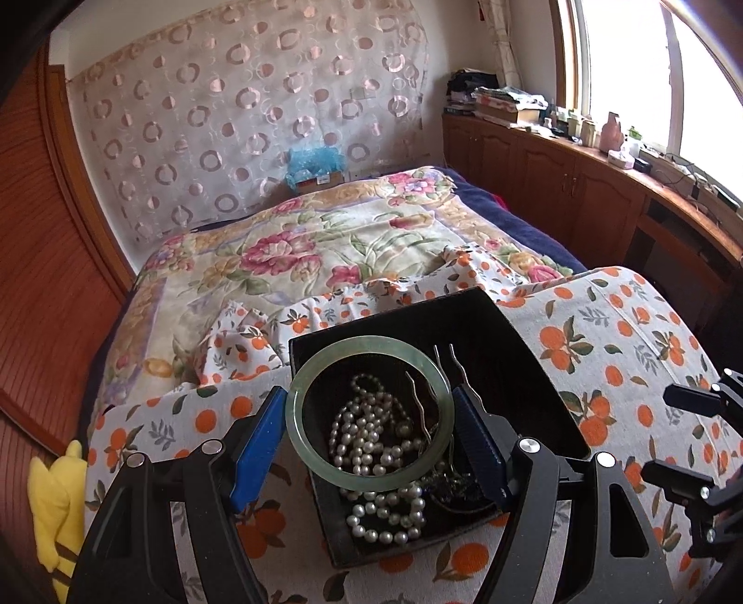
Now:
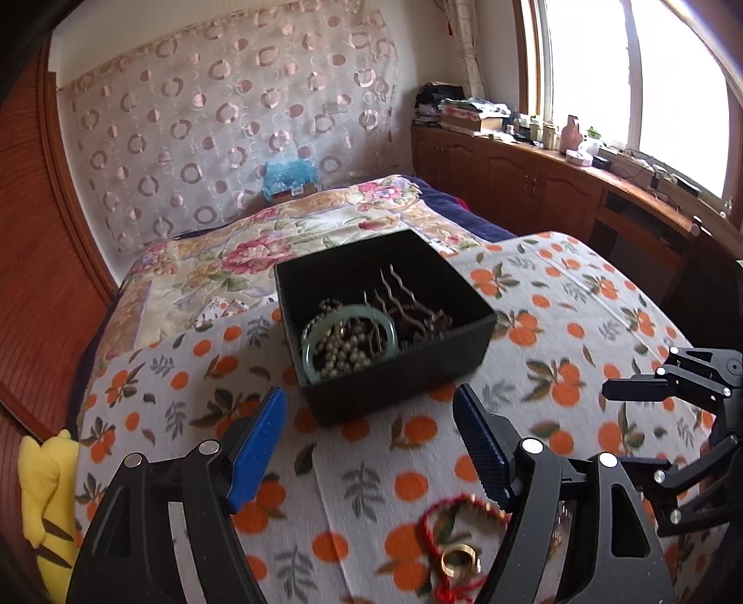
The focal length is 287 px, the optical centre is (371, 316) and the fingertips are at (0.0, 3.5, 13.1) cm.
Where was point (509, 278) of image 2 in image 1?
[581, 341]
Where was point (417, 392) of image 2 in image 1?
[471, 520]
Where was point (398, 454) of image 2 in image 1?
[441, 586]
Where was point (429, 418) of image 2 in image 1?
[481, 546]
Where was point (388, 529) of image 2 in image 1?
out of view
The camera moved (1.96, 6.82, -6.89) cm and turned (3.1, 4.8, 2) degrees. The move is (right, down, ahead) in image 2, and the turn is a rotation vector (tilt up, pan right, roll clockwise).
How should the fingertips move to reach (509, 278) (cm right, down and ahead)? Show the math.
In image 1: (581, 341)
Lens distortion: too large to triangulate
Estimated depth ≈ 28.4 cm
Right of the camera ≈ 15.0 cm
Down from the camera ≈ -4.1 cm
Offset = (right, down, depth) − fingertips = (15.0, -4.1, 28.4) − (0.0, 3.5, 13.1) = (15.0, -7.6, 15.3) cm
Between the fingers? no
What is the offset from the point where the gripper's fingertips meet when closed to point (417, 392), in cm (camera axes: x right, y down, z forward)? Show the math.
In image 1: (471, 520)
Lens distortion: too large to triangulate
Estimated depth ≈ 19.1 cm
Right of the camera ≈ 3.2 cm
Down from the camera ≈ 5.3 cm
Offset = (right, down, depth) − fingertips = (3.2, 5.3, 19.1) − (0.0, 3.5, 13.1) = (3.2, 1.8, 6.0) cm
Between the fingers? no
